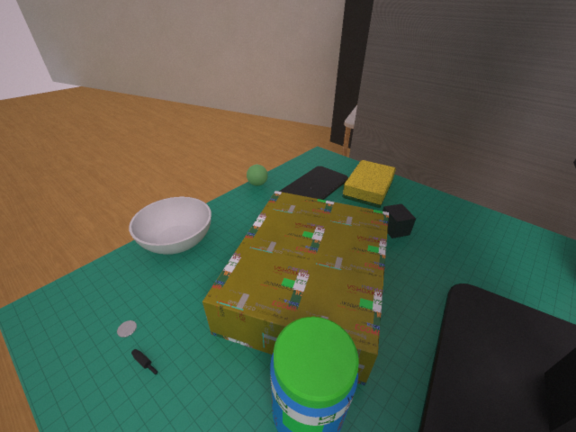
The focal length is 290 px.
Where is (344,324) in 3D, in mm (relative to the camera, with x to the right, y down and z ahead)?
(50, 96, 256)

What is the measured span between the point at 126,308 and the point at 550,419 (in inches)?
16.57

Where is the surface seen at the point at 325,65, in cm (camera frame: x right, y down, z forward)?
(32.0, -129.1, 247.8)

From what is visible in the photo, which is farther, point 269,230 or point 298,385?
point 269,230

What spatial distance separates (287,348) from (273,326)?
6.7 cm

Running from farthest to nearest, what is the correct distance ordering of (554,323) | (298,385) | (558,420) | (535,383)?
(554,323), (535,383), (558,420), (298,385)

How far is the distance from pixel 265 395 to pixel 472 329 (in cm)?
22.6

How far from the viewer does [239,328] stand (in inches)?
11.08

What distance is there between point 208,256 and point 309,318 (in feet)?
0.740

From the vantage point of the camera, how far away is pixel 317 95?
8.700ft

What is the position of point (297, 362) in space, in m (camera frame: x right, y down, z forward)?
(0.006, 0.095, 0.188)

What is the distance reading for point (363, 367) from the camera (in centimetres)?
25.4

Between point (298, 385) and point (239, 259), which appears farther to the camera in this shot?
point (239, 259)

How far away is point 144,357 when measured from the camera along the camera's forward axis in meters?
0.282

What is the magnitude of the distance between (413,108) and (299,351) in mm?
669

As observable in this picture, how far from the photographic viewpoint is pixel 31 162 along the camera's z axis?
213.5 cm

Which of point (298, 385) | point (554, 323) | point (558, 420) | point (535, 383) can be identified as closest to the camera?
point (298, 385)

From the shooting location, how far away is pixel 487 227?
0.460 meters

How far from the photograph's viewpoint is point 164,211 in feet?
1.449

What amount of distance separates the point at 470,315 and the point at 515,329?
4.3 centimetres

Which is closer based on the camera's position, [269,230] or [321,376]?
[321,376]

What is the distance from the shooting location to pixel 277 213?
0.382m

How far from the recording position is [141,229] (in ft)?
1.348
